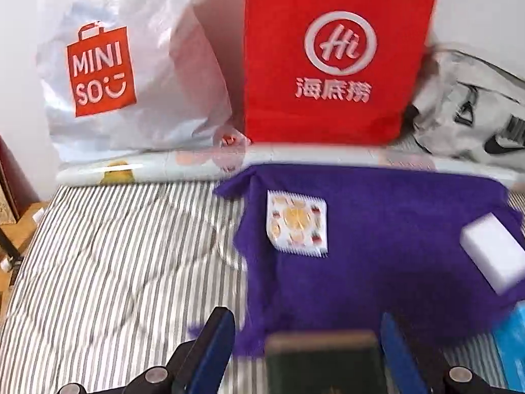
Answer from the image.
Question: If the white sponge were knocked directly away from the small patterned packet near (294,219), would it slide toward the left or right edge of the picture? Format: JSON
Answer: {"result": "right"}

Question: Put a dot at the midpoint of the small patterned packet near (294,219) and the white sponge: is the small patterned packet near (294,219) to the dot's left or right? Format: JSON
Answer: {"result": "left"}

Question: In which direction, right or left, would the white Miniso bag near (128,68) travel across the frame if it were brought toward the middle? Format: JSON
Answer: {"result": "right"}

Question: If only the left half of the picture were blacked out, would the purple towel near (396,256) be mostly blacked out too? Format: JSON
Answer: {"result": "no"}

